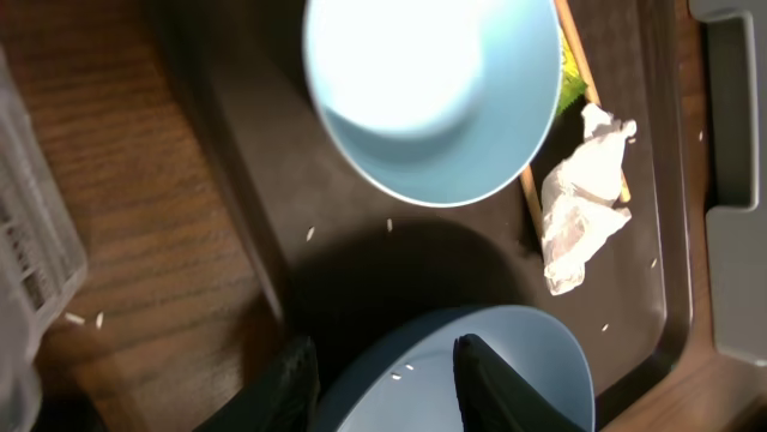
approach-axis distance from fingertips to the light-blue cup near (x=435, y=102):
0.142 meters
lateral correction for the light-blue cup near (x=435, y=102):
right
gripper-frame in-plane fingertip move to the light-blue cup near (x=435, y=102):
0.027 meters right, then 0.035 meters up
